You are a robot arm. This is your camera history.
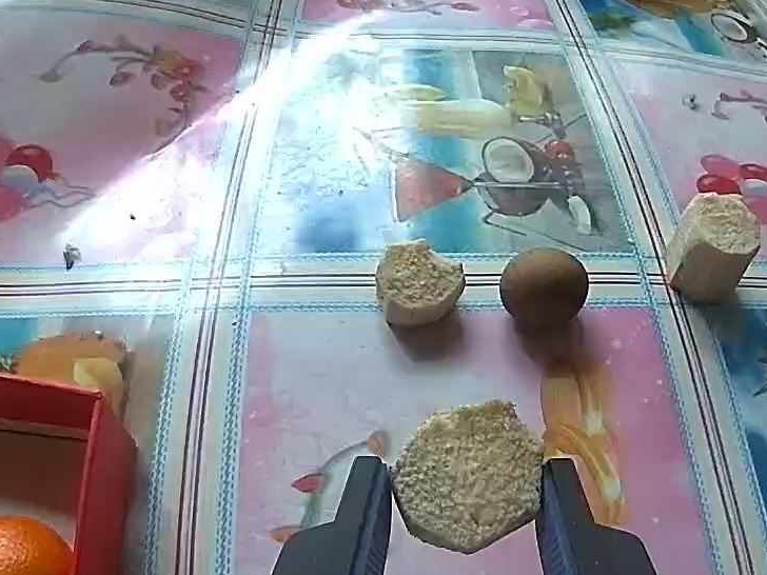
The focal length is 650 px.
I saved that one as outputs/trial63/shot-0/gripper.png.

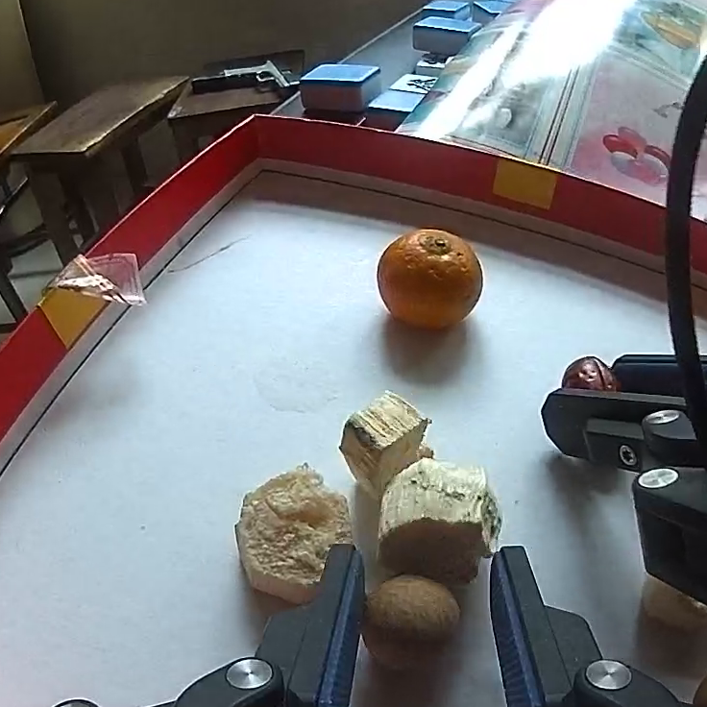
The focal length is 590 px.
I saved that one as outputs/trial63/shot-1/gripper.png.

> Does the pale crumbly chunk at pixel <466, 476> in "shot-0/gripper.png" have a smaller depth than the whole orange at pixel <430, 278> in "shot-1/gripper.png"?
Yes
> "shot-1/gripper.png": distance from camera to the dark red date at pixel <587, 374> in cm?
Around 16.6 cm
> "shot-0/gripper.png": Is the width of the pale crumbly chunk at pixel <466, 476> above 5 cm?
No
